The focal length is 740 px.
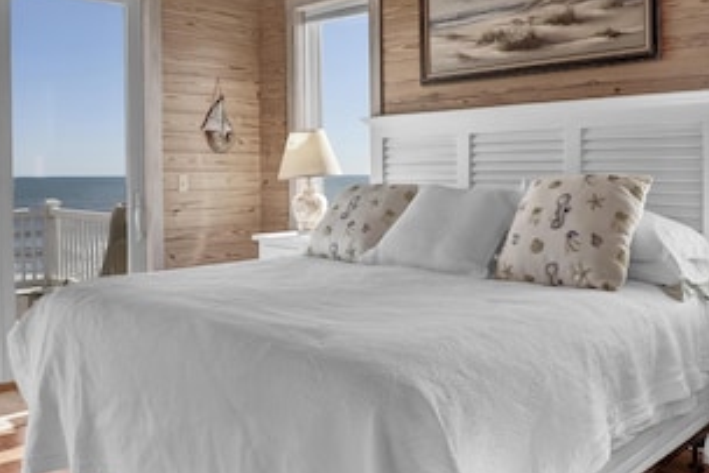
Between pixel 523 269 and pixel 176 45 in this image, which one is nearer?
pixel 523 269

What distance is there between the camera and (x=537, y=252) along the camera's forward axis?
9.10 ft

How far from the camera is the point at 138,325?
226 cm

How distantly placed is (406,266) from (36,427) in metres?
1.54

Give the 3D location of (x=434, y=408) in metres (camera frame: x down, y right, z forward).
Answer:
(0.36, 0.17, 1.64)

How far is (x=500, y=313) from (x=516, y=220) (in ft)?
2.70

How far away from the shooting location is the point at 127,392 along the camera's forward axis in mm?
2265

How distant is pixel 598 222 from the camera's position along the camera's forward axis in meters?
2.72

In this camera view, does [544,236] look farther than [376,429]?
Yes

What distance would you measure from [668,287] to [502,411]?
1.27m

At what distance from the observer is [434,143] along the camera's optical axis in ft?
13.3

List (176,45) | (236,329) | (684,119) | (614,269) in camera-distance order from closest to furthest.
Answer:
(236,329)
(614,269)
(684,119)
(176,45)

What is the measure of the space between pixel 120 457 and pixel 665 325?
1.82m

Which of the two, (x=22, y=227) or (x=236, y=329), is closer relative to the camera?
(x=236, y=329)

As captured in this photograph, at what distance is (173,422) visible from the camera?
6.93ft

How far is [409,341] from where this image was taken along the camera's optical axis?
1.88 meters

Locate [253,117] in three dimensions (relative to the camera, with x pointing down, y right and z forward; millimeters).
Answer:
(-845, -722, 5103)

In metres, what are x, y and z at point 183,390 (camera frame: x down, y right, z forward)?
(0.42, -0.48, 2.07)

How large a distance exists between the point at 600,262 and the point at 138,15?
317 cm

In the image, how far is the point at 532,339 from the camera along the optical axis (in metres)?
2.05

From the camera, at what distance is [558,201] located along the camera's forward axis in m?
2.86

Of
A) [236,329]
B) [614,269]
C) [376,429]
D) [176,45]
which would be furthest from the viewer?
[176,45]

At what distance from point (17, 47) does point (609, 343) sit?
3.39m
